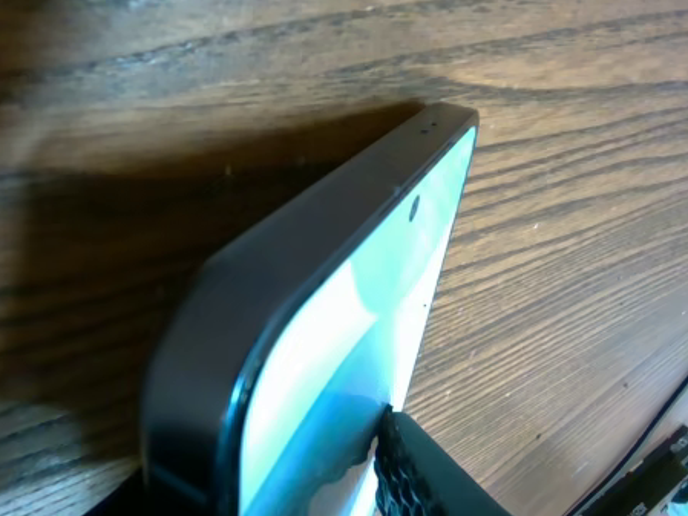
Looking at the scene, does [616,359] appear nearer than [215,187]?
No

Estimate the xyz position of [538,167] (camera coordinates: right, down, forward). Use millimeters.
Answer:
(45, -21, 120)

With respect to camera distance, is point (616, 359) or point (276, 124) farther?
point (616, 359)

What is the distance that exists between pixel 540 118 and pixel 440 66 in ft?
0.117

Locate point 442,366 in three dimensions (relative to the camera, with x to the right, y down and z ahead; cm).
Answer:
(2.7, 3.0, 14.2)

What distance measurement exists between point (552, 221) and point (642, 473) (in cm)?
42.5

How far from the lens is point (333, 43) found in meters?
0.071

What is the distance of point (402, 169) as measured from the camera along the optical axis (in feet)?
0.236

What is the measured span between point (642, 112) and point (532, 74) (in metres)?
0.055

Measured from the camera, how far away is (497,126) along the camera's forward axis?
10.3 centimetres

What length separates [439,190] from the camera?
0.081 meters

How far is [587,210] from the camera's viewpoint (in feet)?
0.481

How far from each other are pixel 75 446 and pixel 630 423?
0.364 m

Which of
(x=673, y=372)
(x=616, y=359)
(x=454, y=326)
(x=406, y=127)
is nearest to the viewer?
(x=406, y=127)

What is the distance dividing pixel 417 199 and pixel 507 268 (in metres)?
0.071

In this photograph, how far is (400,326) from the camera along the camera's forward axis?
8.7cm

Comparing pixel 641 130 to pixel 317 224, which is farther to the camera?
pixel 641 130

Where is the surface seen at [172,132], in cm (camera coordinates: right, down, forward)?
(-2.2, -1.6, 6.3)

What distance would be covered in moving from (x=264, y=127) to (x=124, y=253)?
2.7cm

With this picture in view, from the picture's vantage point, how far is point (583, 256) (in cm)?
16.1

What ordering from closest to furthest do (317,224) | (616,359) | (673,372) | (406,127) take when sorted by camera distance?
(317,224) → (406,127) → (616,359) → (673,372)

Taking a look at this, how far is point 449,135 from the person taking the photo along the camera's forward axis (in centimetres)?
8.0

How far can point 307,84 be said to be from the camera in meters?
0.072
